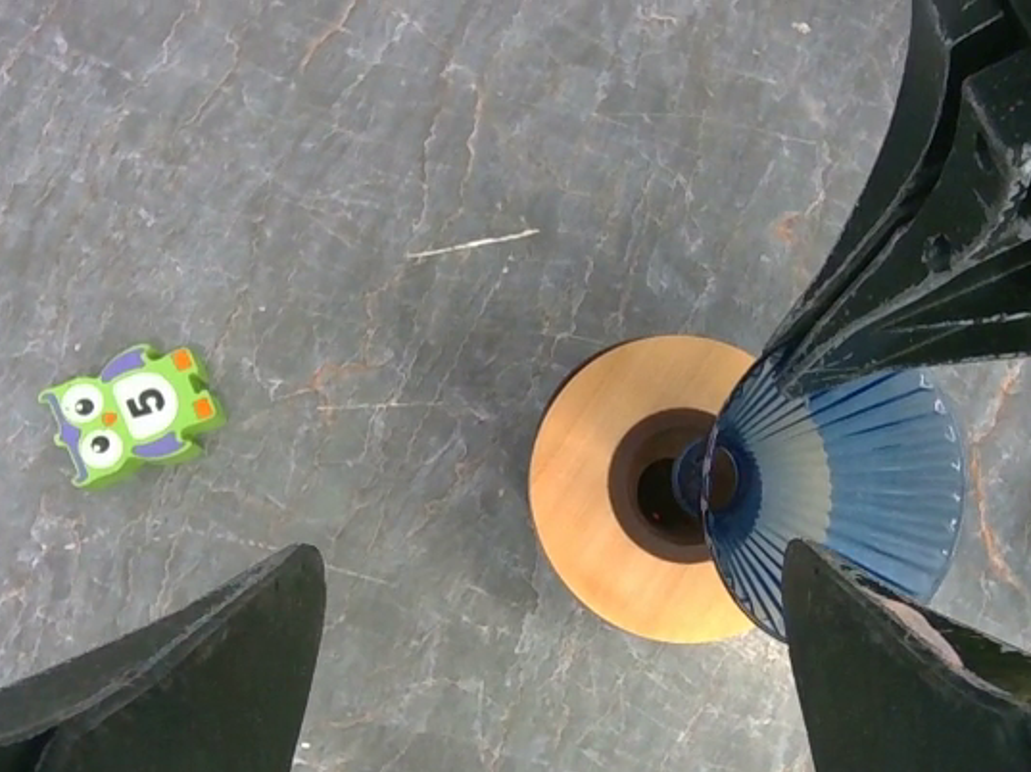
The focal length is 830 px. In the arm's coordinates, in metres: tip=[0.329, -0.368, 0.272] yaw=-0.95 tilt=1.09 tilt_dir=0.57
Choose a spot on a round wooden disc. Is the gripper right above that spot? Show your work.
Round wooden disc: at (646, 582)
Where the gripper would land: (498, 608)
Gap right in the image ≈ 0.051 m
Gap up in the image ≈ 0.006 m
Image right, in the arm's axes = (cos(yaw), sin(yaw)) = (cos(-0.95), sin(-0.95)) = (0.582, -0.813)
Image up, in the arm's axes = (-sin(yaw), cos(yaw)) = (0.813, 0.582)
Move = gap right * image right + gap up * image up = 0.051 * (0.582, -0.813) + 0.006 * (0.813, 0.582) = (0.035, -0.038) m
New position = tip + move = (0.329, -0.368) + (0.035, -0.038) = (0.364, -0.406) m
Length of the move = sqrt(0.035^2 + (-0.038)^2) = 0.052 m
Lined up (within 0.02 m)? 0.052 >= 0.02, so no
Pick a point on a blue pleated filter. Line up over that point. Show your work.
Blue pleated filter: at (843, 456)
Where the gripper would land: (498, 608)
Gap right in the image ≈ 0.108 m
Gap up in the image ≈ 0.044 m
Image right, in the arm's axes = (cos(yaw), sin(yaw)) = (cos(-0.95), sin(-0.95)) = (0.582, -0.813)
Image up, in the arm's axes = (-sin(yaw), cos(yaw)) = (0.813, 0.582)
Move = gap right * image right + gap up * image up = 0.108 * (0.582, -0.813) + 0.044 * (0.813, 0.582) = (0.099, -0.062) m
New position = tip + move = (0.329, -0.368) + (0.099, -0.062) = (0.428, -0.430) m
Length of the move = sqrt(0.099^2 + (-0.062)^2) = 0.117 m
Lined up already (within 0.02 m)? 0.117 >= 0.02, so no
